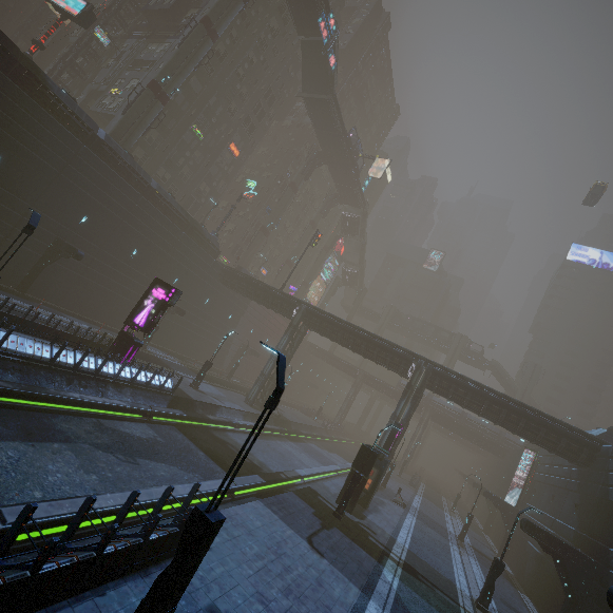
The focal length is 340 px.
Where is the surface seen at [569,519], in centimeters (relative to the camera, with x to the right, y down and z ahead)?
(1893, 1533, 2521)

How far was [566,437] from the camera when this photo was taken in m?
25.5

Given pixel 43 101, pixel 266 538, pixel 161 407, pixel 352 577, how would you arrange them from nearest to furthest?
pixel 266 538
pixel 352 577
pixel 161 407
pixel 43 101

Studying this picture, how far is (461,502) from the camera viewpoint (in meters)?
67.0

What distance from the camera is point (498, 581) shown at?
2516 centimetres

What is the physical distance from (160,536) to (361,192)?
6102cm

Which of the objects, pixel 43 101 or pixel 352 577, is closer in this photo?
pixel 352 577

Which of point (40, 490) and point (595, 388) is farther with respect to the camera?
point (595, 388)

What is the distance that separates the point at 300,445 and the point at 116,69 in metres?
49.0

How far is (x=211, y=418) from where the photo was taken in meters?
24.1

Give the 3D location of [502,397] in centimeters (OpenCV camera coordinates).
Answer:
(1596, 734, 2805)

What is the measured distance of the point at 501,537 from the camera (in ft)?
129

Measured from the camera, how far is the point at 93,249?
2877cm

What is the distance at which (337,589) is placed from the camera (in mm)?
11704

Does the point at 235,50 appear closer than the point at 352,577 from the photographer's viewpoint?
No

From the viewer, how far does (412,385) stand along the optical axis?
1203 inches

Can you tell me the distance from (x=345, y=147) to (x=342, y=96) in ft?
68.3

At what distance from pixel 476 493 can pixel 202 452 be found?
197 feet

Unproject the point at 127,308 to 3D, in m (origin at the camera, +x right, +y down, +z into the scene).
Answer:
(-18.21, 0.16, 33.94)

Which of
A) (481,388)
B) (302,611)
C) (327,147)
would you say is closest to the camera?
(302,611)

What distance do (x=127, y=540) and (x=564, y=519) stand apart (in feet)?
103

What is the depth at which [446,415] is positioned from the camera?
5909 cm

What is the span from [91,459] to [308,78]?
1923 inches
